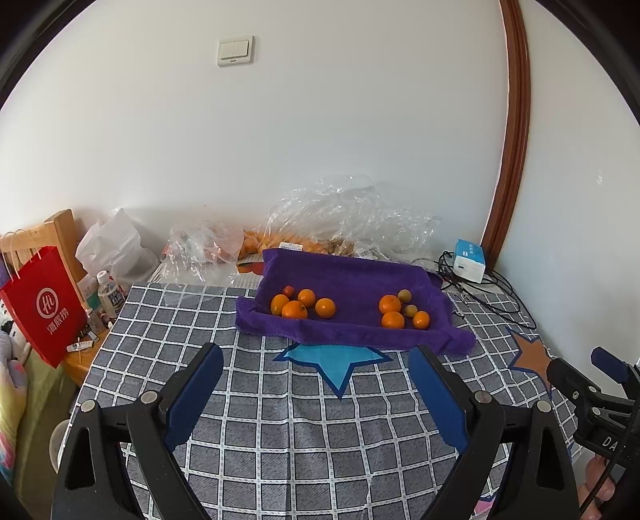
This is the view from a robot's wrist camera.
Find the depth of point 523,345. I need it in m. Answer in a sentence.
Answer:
Point 523,345 sits about 0.364 metres away.
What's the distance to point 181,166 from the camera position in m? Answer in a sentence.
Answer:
I'd say 0.541 metres.
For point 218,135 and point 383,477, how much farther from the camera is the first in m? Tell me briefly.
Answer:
Estimated 0.311 metres.
